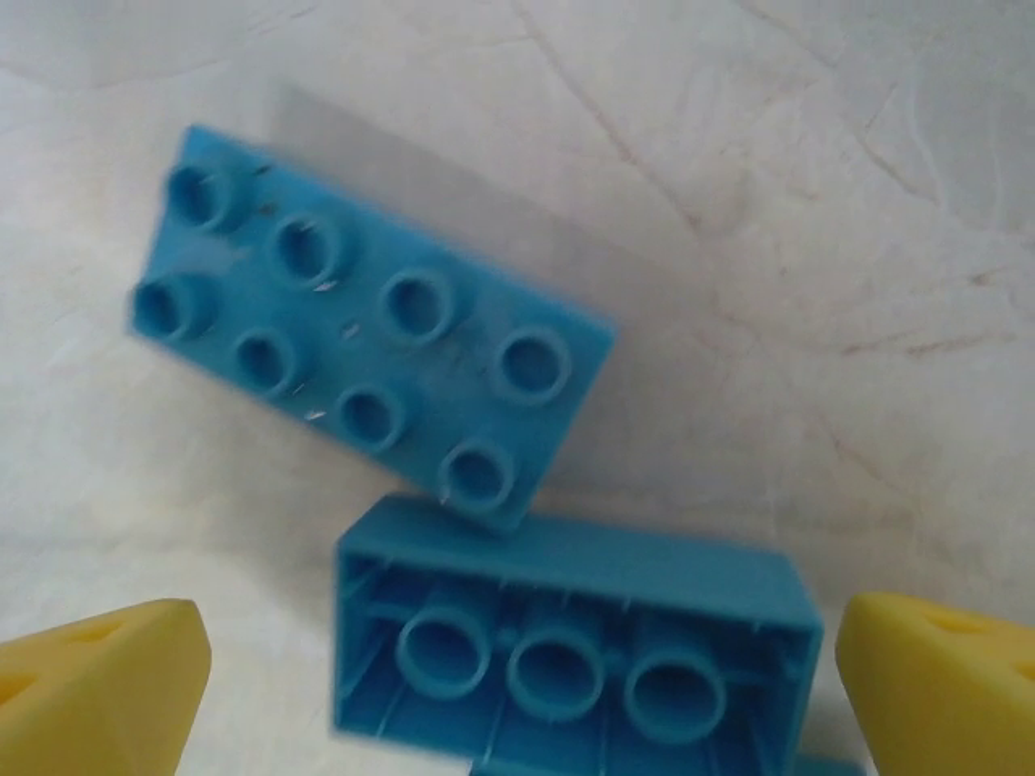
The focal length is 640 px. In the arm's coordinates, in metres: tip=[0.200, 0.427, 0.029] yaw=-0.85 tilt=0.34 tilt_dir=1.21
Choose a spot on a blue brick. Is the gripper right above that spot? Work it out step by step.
Blue brick: pixel (353, 322)
Going straight down, the gripper lands at: (520, 629)
Offset right in the picture ≈ -0.021 m
Offset up in the picture ≈ 0.045 m
Picture right, in the arm's axes = (cos(yaw), sin(yaw)) = (cos(-0.85), sin(-0.85)) = (0.660, -0.751)
Picture up, in the arm's axes = (-sin(yaw), cos(yaw)) = (0.751, 0.660)
Move = offset right × picture right + offset up × picture up = -0.021 × (0.660, -0.751) + 0.045 × (0.751, 0.660) = (0.020, 0.045) m
Goal = tip + move = (0.200, 0.427) + (0.020, 0.045) = (0.220, 0.472) m
Distance to move = √(0.020² + 0.045²) = 0.049 m
Lined up (within 0.02 m)? 0.049 ≥ 0.02, so no
